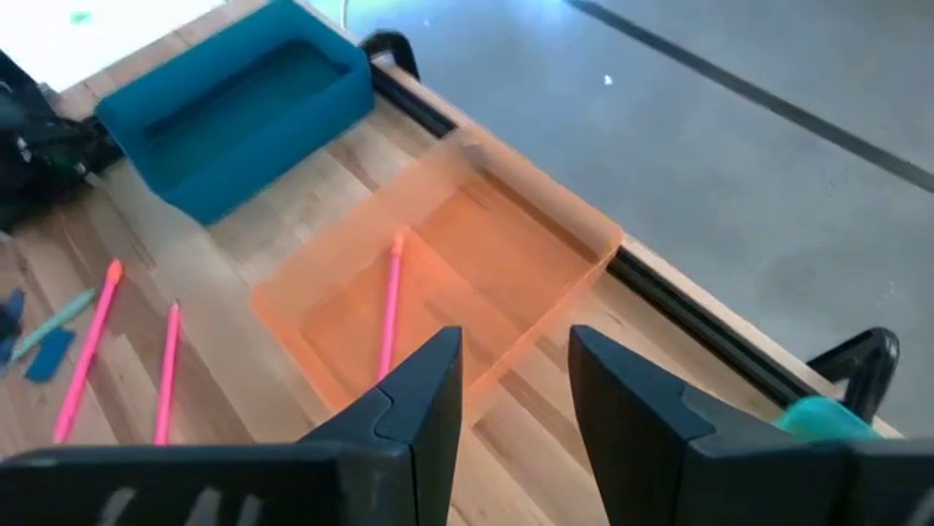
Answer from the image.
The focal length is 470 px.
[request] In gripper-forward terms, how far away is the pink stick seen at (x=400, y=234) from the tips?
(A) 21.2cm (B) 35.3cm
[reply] B
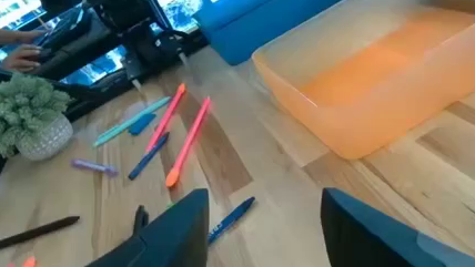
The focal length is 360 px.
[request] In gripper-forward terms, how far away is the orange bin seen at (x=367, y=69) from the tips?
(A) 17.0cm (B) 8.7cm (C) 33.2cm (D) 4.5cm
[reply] C
